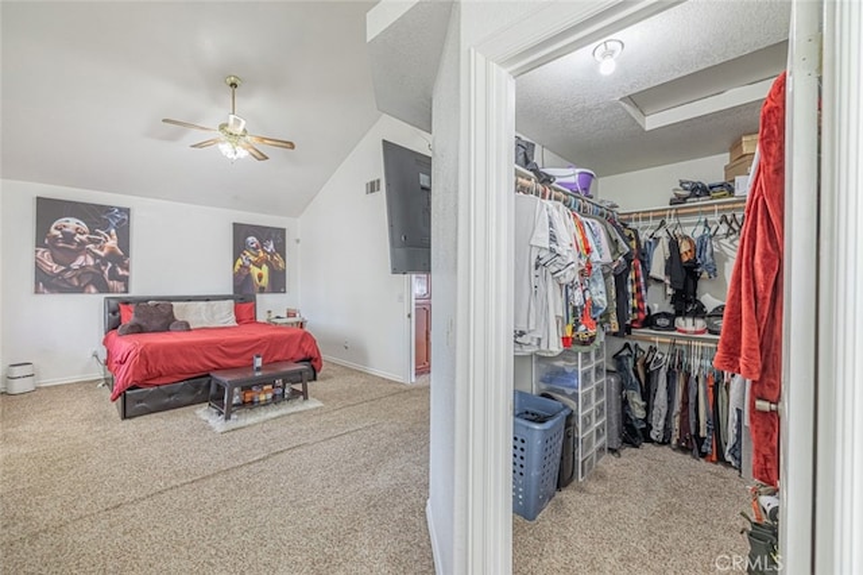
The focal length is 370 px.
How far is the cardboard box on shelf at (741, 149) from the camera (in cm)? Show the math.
Edge pixels: (757, 133), (729, 162)
Physical size ≈ 27.5 cm
Size in pixels = √((757 − 729)² + (162 − 133)²) = 40 px
Distance from the camera = focal length × physical size / size in pixels = 370 × 27.5 / 40 = 254.4 cm
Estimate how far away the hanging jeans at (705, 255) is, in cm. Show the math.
Edge pixels: (703, 233), (709, 278)
Physical size ≈ 34.4 cm
Size in pixels = √((709 − 703)² + (278 − 233)²) = 45 px
Distance from the camera = focal length × physical size / size in pixels = 370 × 34.4 / 45 = 282.8 cm
